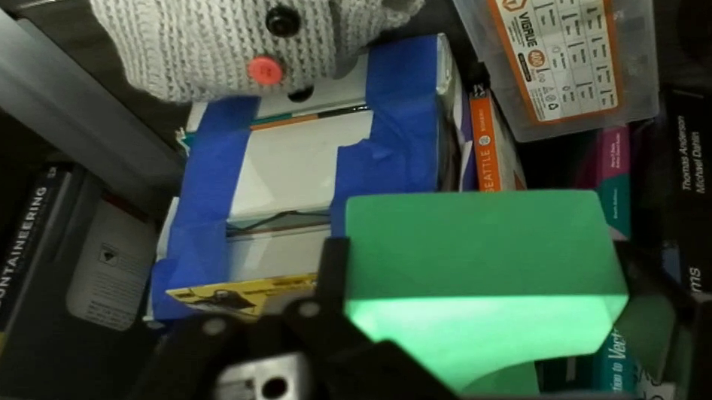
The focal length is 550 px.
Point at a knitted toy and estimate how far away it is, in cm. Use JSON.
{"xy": [220, 19], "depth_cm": 28.7}
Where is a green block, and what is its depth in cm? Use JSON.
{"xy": [488, 251], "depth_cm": 14.6}
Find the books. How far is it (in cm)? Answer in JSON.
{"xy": [698, 161], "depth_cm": 36.0}
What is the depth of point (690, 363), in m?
0.10
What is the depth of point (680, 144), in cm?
36.7
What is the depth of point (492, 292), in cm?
13.8
